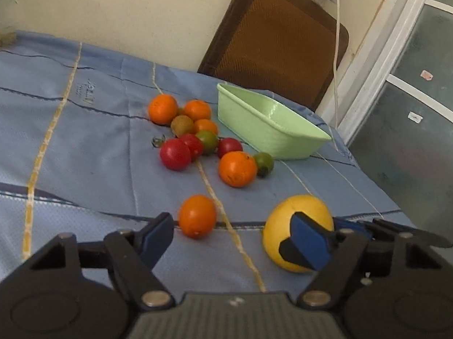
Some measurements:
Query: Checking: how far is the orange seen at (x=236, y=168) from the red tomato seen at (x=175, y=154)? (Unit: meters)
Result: approximately 0.062 m
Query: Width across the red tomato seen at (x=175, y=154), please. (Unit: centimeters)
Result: approximately 2.8 cm
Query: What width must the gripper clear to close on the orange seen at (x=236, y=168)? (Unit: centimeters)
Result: approximately 4.0 cm
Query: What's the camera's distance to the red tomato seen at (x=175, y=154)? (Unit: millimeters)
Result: approximately 248 mm
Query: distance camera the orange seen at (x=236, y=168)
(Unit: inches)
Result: approximately 10.7 in
